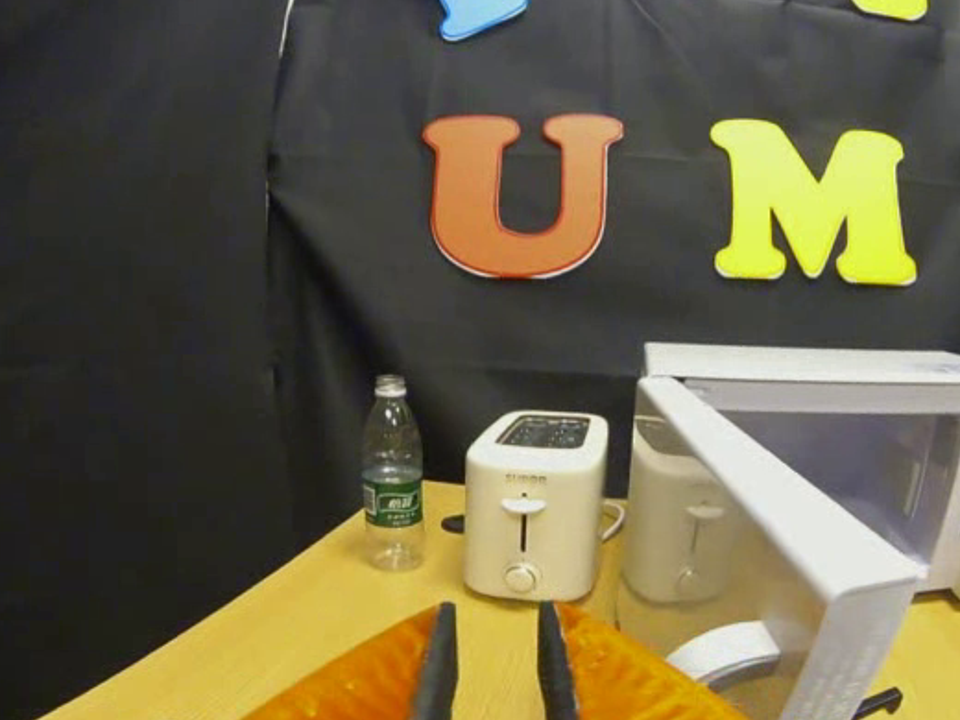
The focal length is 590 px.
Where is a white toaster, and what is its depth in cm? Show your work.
Position in the image: (536, 456)
Endpoints: (465, 502), (600, 509)
Size in the image = √((600 - 465)² + (509 - 502)²) = 135 px
Real size ≈ 11.5 cm
Distance from the camera = focal length · real size / size in the image = 590 · 11.5 / 135 = 50.3 cm
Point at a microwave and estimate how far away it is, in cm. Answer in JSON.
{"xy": [929, 453], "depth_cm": 44.8}
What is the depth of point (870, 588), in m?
0.114
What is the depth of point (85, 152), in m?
0.543
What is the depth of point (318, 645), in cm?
39.1
